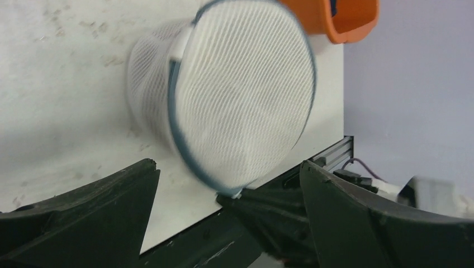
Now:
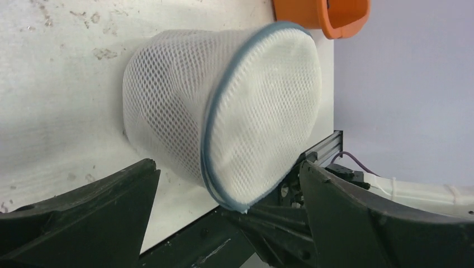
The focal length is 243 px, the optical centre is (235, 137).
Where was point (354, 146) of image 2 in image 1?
[365, 153]
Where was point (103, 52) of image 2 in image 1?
[110, 59]
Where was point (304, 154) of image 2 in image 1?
[312, 160]
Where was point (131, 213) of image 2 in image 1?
on the gripper
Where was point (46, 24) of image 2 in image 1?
[57, 35]
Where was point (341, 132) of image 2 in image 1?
[351, 137]
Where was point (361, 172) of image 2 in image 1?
[370, 179]
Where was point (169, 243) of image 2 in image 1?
[171, 243]
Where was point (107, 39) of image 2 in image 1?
[114, 47]
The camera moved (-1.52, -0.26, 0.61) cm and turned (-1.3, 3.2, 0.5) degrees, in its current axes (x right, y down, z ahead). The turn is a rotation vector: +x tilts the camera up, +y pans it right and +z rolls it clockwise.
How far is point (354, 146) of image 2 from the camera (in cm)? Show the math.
Match in image 1: (365, 153)
Lens distortion: small
With the camera's turn undone = (365, 153) rotated by (1.3, -3.2, -0.5) degrees = (348, 146)
Disparity in x = 348 - 354 = -6 px, too small to triangulate
Estimated depth ≈ 77.4 cm
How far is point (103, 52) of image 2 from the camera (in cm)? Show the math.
Match in image 1: (110, 59)
Lens distortion: small
With the camera's turn undone = (110, 59) rotated by (1.3, -3.2, -0.5) degrees = (91, 52)
Disparity in x = 91 - 103 = -12 px
Pixels from centre = 91 - 235 = -144 px
Depth = (focal length × move right - pixels from centre × move ahead) / disparity = (243 × (-1.52) - (-144) × 0.61) / (-12) = (-369.36 - (-87.84)) / (-12) = -281.52 / (-12) = 23.5 cm
